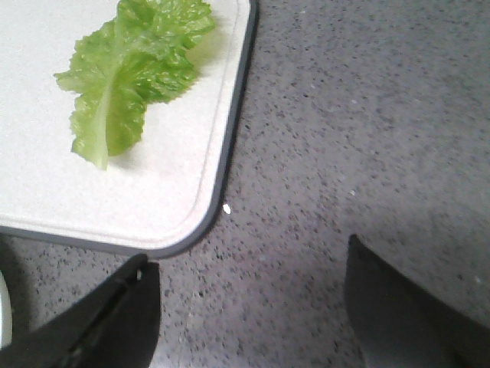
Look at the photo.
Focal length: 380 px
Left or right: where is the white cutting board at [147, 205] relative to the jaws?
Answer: Looks like left.
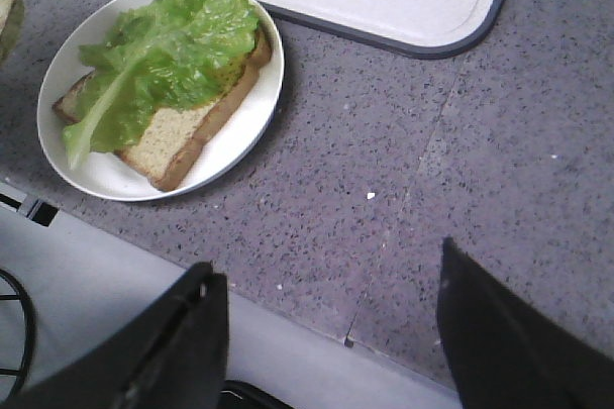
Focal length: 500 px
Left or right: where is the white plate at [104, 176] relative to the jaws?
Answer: Looks like left.
